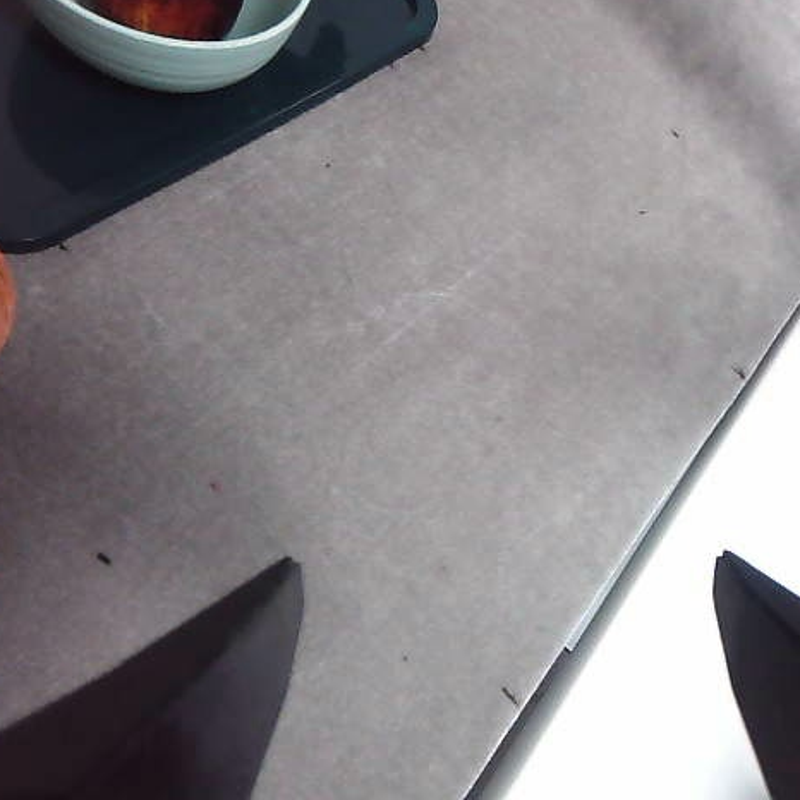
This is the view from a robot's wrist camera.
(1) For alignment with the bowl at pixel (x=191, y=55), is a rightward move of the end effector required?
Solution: no
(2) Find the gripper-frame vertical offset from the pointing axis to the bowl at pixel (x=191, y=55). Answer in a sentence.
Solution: In the gripper's frame, the bowl at pixel (x=191, y=55) sits relative to its pointing line, up or down, at 8.5 cm up.
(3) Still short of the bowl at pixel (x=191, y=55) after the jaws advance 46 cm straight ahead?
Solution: no
